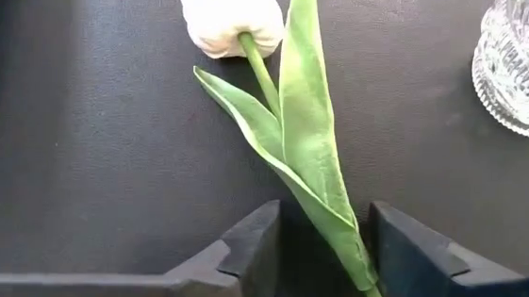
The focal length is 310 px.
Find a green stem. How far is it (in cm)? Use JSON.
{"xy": [245, 38], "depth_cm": 9.8}
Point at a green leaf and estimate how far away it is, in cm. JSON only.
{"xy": [305, 106], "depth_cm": 9.5}
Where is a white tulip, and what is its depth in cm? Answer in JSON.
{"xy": [222, 13], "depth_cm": 9.3}
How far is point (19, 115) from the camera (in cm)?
10.5
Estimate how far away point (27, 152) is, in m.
0.103
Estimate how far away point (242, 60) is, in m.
0.116
